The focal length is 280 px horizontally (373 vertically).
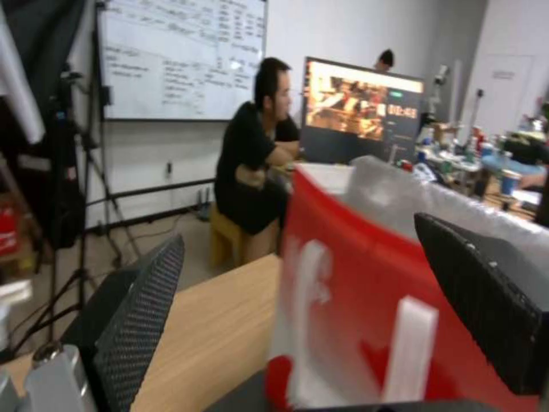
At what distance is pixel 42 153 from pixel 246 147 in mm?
1460

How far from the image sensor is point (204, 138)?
281.7 centimetres

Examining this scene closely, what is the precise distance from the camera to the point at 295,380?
0.369 m

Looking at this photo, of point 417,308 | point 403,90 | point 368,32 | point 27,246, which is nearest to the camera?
point 417,308

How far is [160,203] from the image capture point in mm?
2676

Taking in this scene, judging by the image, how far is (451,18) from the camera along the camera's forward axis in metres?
5.110

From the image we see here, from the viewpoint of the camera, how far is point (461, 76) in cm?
506.6

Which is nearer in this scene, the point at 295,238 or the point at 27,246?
the point at 295,238

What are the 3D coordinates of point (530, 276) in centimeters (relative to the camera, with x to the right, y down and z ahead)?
(7.1, 1.4, 7.5)

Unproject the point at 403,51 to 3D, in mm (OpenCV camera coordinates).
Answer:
(2263, -2048, 4792)

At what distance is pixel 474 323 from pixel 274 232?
1.770 meters

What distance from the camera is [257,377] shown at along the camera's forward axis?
474 mm

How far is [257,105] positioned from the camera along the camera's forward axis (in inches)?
66.83

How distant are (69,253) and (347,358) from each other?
2.464 meters

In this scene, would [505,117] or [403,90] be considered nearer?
[403,90]

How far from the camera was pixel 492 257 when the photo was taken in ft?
0.271

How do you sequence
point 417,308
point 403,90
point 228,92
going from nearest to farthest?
point 417,308 → point 403,90 → point 228,92

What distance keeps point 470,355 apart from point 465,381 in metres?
0.017

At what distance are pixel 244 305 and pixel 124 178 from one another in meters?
2.188

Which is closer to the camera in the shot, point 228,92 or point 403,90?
point 403,90

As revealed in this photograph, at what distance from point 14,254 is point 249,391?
2.182 m

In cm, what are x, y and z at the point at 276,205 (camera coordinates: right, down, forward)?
(2.1, -1.3, 176.7)

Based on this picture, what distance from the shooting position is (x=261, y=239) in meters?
1.836
